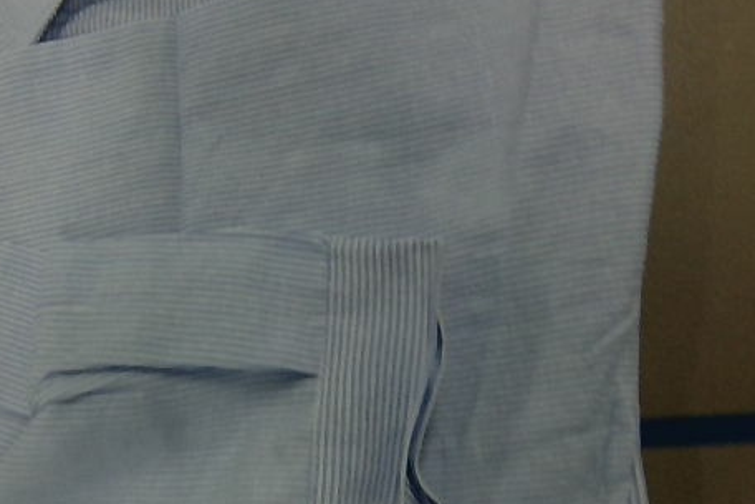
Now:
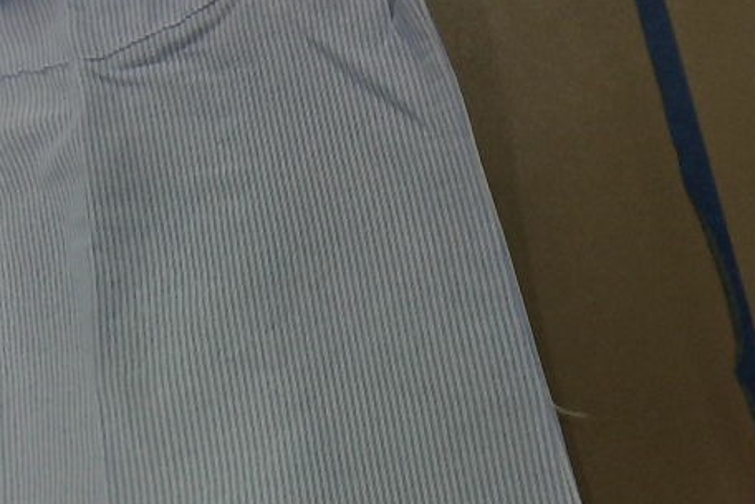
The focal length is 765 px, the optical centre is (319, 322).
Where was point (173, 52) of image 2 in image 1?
out of view
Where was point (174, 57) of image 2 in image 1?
out of view
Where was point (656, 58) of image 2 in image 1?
out of view
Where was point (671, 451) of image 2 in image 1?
out of view
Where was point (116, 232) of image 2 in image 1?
out of view
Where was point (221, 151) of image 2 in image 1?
out of view
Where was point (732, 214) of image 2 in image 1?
out of view
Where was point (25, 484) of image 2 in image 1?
out of view
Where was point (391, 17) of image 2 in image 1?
out of view
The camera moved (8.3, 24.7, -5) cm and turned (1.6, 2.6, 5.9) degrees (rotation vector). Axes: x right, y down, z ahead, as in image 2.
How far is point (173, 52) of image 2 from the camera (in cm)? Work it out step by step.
Same point in image 1: out of view, so can't triangulate
Estimated depth ≈ 29.7 cm
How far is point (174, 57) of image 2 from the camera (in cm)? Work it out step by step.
Same point in image 1: out of view, so can't triangulate
Estimated depth ≈ 29.6 cm
